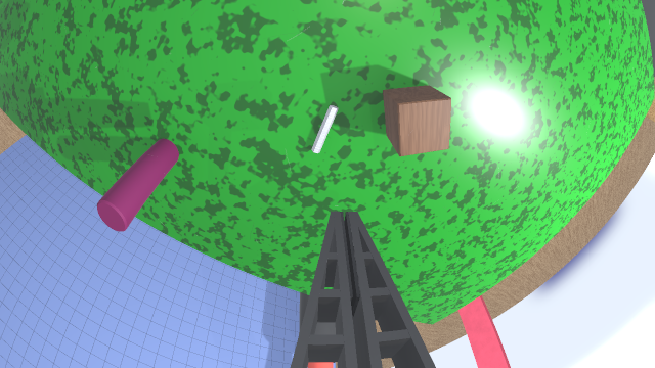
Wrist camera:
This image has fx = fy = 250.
What is the Euclidean distance between the cylinder located at <136, 185> and point <373, 120>? Report lengths in centimetres. Roughly is fine.
16cm

Point <287, 128> to the block located at <417, 120>, how far? Report lengths in centimetres. Roughly is fine.
9cm

How far does the camera sit from point <373, 120>? Report lengths in centimetres. Roughly is fine.
16cm

Quick one: the cylinder located at <136, 185> or point <287, 128>, which is farther out from the camera?
point <287, 128>

At what distance from the camera does the block located at <417, 120> appear? Report lengths in centimetres. Roughly is fine.
13cm

